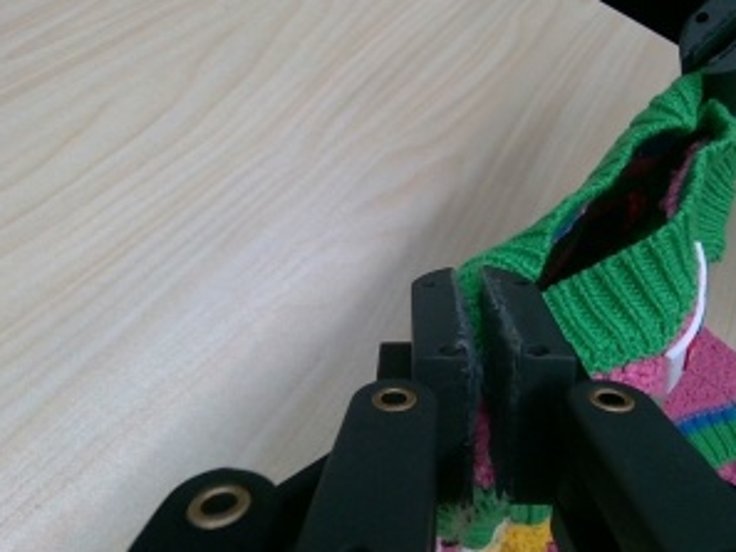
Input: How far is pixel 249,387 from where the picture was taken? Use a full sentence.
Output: The range from the camera to pixel 249,387 is 19.3 centimeters.
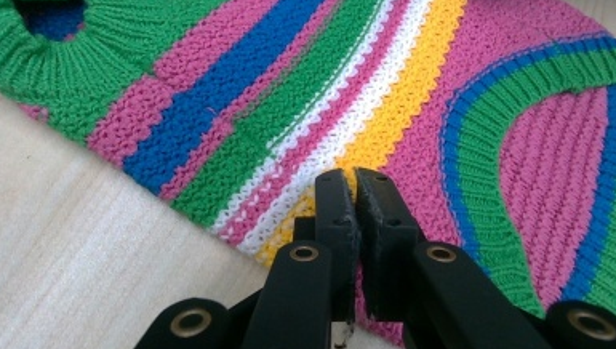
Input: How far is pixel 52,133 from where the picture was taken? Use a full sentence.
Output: The range from the camera to pixel 52,133 is 11.6 centimeters.
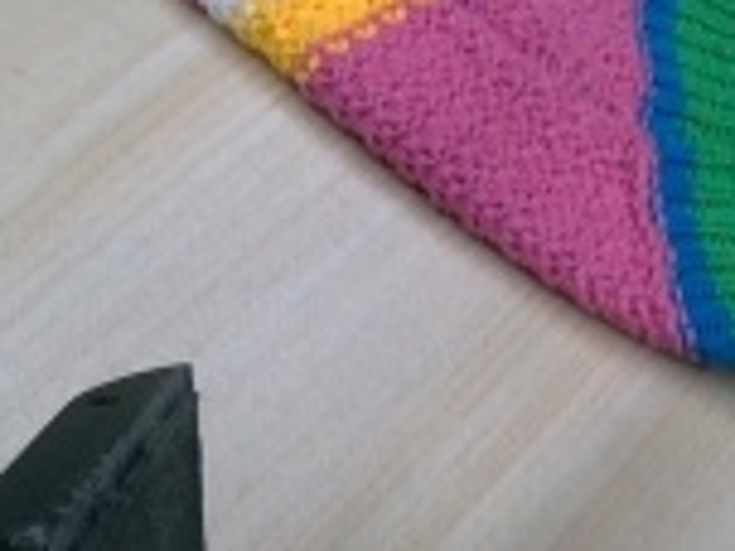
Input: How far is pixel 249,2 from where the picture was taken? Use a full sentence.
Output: The range from the camera to pixel 249,2 is 16.9 centimeters.
